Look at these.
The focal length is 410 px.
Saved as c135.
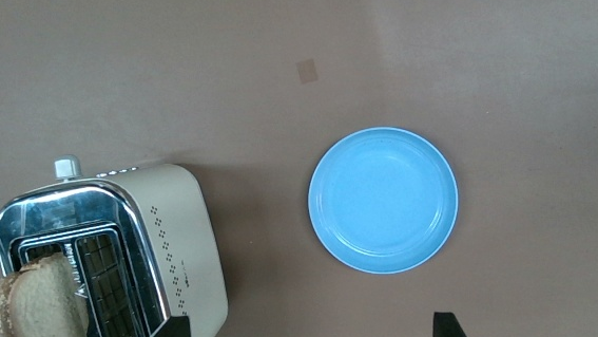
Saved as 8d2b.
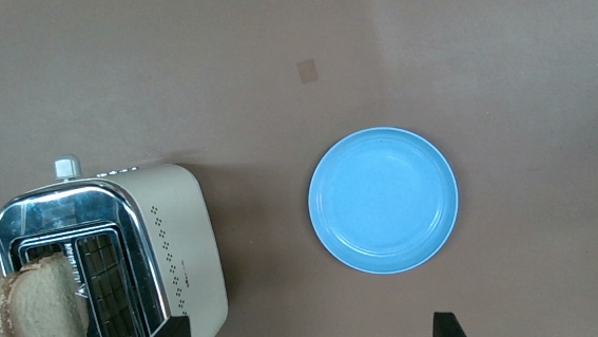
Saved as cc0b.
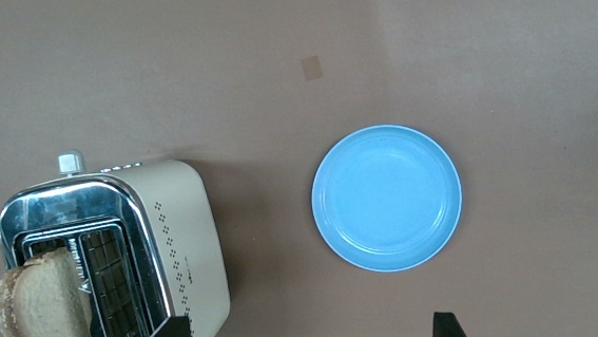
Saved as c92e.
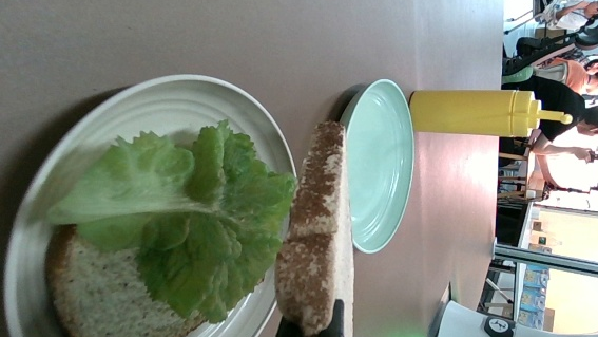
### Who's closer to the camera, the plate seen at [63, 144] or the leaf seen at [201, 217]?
The plate

